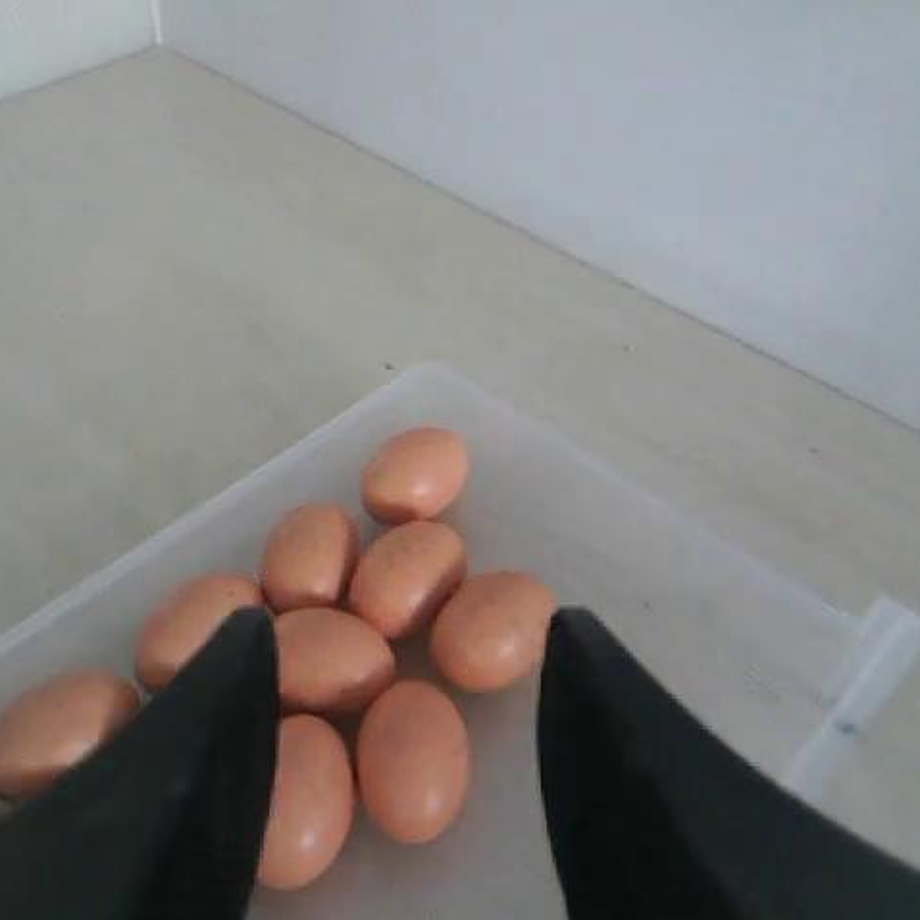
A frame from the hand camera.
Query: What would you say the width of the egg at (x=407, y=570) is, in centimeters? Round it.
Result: I'd estimate 4 centimeters.
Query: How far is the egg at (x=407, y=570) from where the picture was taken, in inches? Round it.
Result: The camera is 15 inches from the egg at (x=407, y=570).
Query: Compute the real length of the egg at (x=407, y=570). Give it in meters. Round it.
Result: About 0.05 meters.
